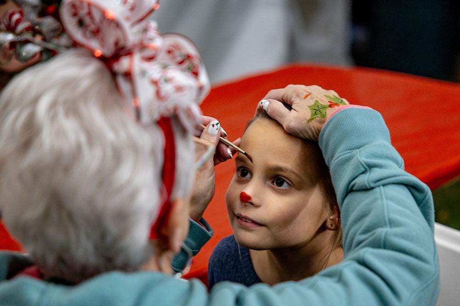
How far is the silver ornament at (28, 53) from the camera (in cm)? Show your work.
Endpoints: (15, 49), (42, 49)
Physical size ≈ 2.9 cm
Size in pixels = 42 - 15 = 27 px
Focal length ≈ 1610 px
Depth = focal length * physical size / size in pixels = 1610 * 2.9 / 27 = 172.9 cm
